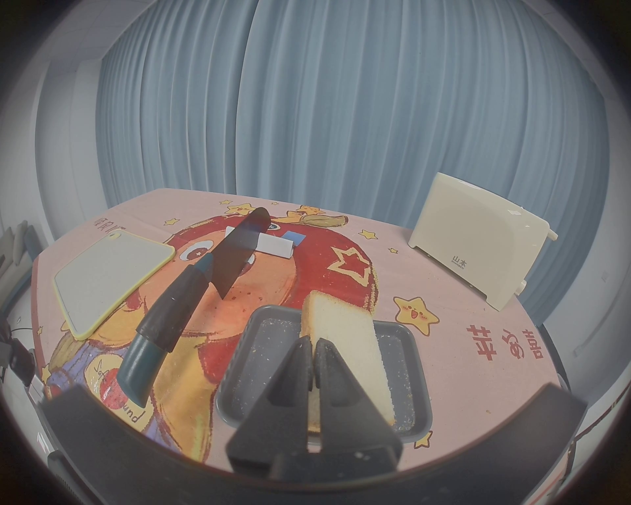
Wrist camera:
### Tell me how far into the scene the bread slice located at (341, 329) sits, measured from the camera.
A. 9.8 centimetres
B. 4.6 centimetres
A

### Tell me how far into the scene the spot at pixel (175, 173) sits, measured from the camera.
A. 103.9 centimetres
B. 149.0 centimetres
A

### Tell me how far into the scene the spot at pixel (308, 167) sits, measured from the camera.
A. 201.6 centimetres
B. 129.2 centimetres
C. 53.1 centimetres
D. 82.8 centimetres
D

